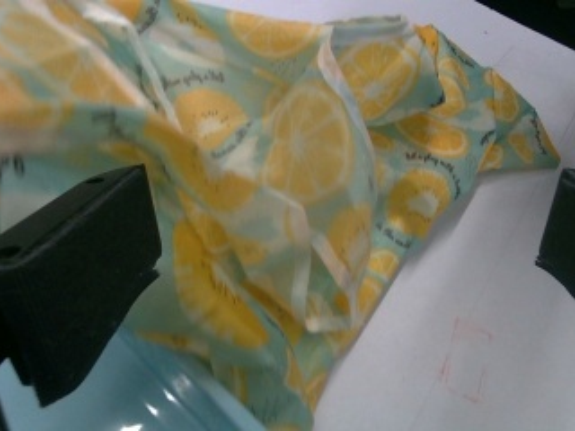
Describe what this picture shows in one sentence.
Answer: A crumpled teal cloth printed with yellow citrus slices lies on a white surface, with black gripper fingers at the sides and a shiny light-blue object at the lower left.
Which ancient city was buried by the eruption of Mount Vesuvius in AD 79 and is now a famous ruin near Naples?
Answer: Pompeii
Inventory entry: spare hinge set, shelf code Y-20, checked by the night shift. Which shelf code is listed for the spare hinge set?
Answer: Y-20
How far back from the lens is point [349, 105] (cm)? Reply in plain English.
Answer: I'd say 19.7 cm.
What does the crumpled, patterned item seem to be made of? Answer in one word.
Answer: Fabric
